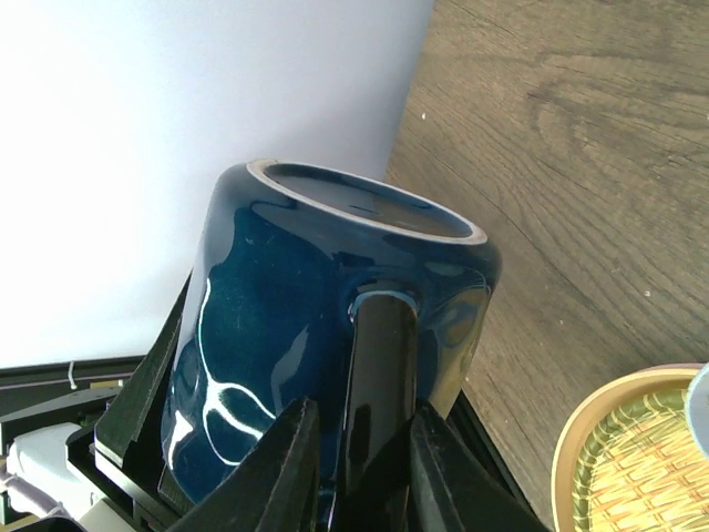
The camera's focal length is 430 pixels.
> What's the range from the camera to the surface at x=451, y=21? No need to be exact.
The distance from the camera to the surface at x=451, y=21 is 46 cm.
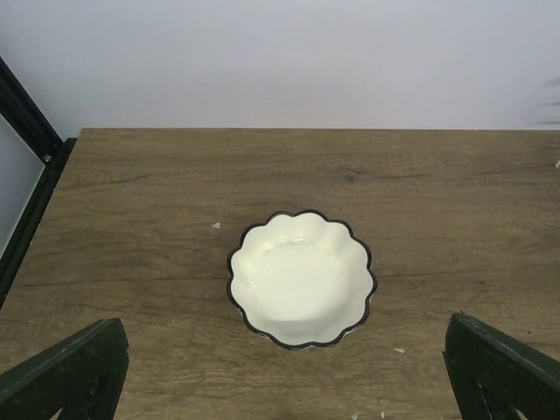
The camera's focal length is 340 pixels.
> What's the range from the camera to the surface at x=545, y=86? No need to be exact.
The distance from the camera to the surface at x=545, y=86 is 44 cm.
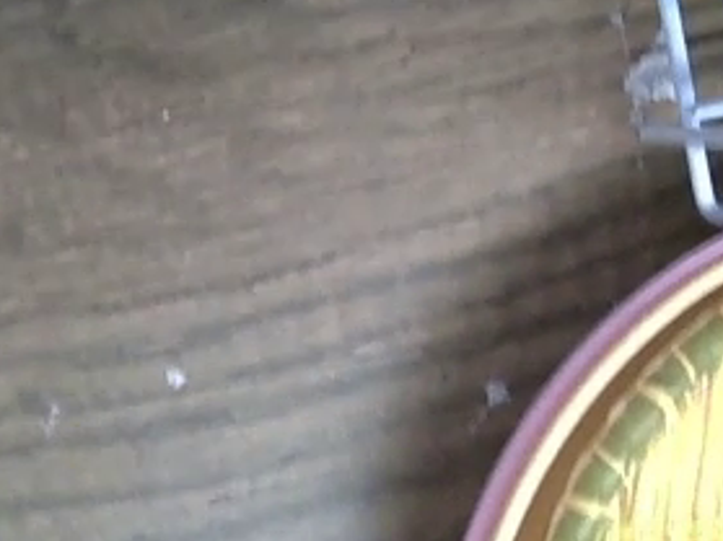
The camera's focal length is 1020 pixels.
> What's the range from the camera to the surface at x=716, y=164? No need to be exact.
The distance from the camera to the surface at x=716, y=164 is 23 cm.
